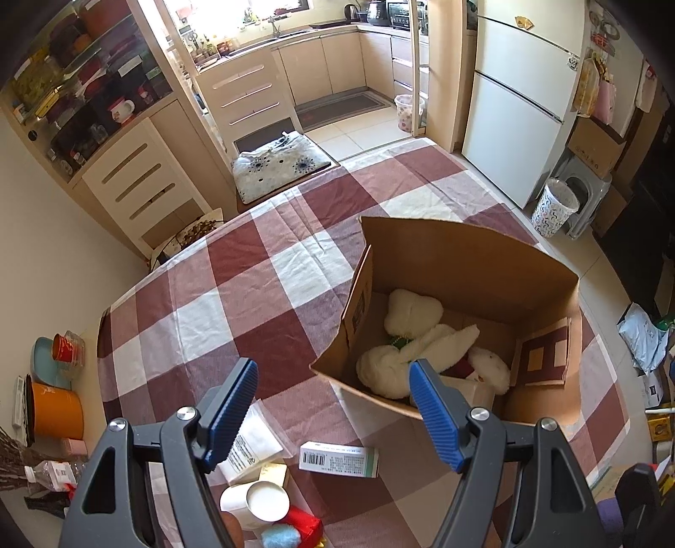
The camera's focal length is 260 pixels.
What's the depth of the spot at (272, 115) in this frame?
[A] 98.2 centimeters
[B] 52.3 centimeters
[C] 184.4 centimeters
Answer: A
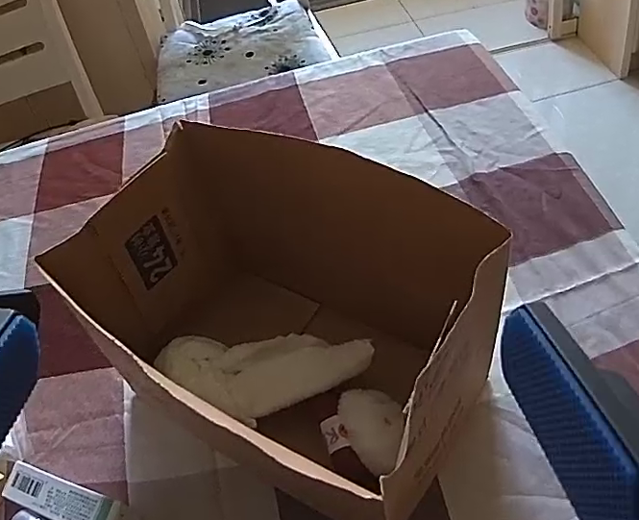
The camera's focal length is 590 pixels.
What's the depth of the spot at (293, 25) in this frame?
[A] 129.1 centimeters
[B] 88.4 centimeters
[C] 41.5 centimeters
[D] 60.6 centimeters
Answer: A
